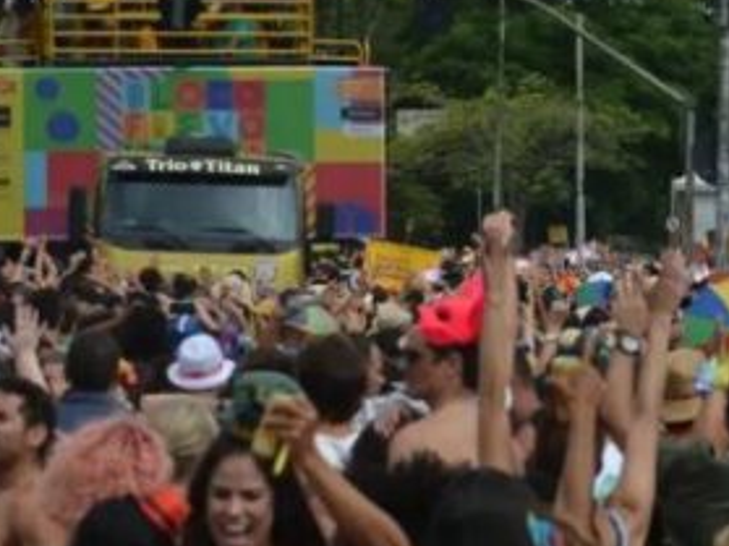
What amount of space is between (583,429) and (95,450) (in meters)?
1.43

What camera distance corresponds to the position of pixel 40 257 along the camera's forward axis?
88.8ft

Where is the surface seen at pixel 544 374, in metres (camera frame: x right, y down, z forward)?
(0.53, 0.30, 11.53)

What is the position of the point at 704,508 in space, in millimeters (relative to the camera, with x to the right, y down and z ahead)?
(907, 628, 10498)

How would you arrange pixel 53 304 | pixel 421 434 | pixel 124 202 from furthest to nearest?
pixel 124 202 > pixel 53 304 > pixel 421 434

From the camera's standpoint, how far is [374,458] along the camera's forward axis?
969 cm

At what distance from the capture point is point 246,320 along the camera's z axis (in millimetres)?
22082

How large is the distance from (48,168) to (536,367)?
2227cm

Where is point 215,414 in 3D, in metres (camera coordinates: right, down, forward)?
(-0.41, 0.39, 10.78)

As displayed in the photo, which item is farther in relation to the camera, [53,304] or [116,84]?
[116,84]

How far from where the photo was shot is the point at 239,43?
36990 millimetres

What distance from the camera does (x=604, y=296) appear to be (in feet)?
73.4

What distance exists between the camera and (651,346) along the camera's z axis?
9.97m

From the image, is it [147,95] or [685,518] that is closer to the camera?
[685,518]

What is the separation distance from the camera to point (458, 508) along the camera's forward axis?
6592mm

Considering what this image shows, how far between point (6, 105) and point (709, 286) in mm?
21223

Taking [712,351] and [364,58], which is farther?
[364,58]

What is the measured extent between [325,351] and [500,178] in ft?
226

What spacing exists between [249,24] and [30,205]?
3238mm

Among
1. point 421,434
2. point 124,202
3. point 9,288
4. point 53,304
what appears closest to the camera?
point 421,434

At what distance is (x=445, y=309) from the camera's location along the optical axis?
1096 centimetres

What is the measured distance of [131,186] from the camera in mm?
33442

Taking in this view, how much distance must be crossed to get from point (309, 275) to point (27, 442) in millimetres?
22931
